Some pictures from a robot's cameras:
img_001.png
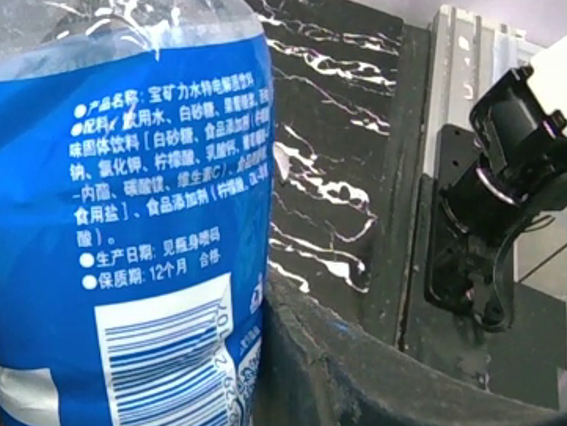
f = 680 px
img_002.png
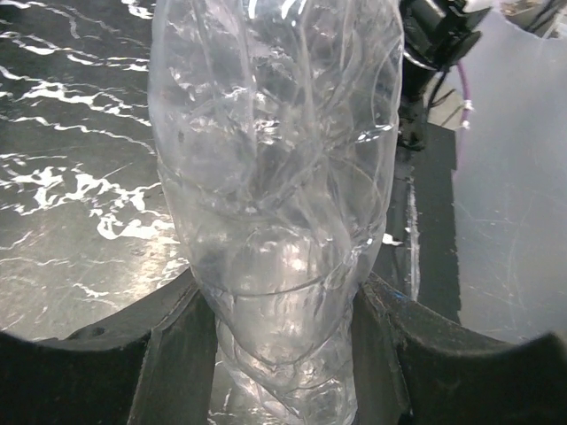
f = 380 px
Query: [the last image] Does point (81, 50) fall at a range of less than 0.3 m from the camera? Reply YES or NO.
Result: NO
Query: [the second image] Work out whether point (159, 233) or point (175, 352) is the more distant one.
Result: Point (159, 233)
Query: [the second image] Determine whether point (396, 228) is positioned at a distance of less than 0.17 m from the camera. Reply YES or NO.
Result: NO
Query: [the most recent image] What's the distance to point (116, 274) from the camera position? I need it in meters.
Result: 0.333 m
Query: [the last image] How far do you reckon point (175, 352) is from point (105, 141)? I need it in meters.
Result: 0.355 m
